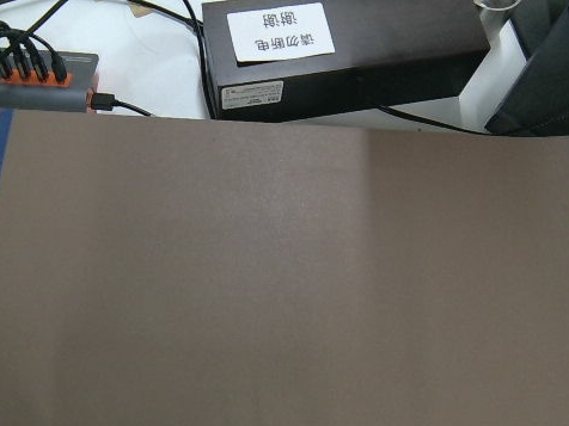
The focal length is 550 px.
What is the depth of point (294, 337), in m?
0.342
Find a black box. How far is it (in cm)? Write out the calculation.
Position in the image: (410, 44)
Edge pixels: (210, 66), (484, 33)
Size in pixels = √((484 - 210)² + (66 - 33)²) = 276 px
Actual size ≈ 22.7 cm
Depth = focal length · actual size / size in pixels = 550 · 22.7 / 276 = 45.2 cm
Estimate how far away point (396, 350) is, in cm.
34.3
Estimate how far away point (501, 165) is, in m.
0.381
